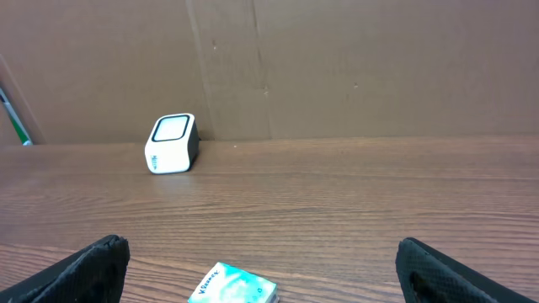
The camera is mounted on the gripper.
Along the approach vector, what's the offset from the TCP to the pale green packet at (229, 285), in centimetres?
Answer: 11.4 cm
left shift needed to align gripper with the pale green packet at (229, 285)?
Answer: yes
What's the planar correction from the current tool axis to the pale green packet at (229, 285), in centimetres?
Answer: 3.7 cm to the left, 15.9 cm down
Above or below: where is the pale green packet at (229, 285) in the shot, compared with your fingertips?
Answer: below
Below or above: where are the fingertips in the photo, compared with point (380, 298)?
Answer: above
